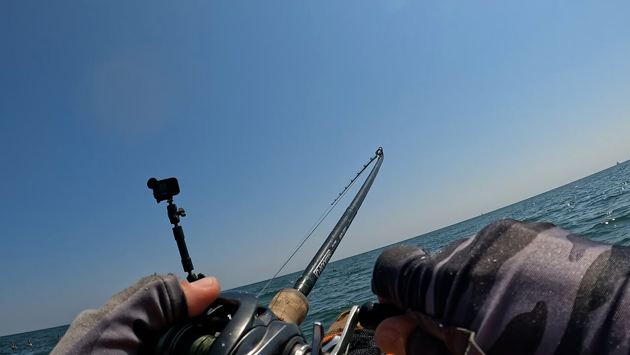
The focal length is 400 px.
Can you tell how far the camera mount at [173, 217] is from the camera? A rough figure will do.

4 feet

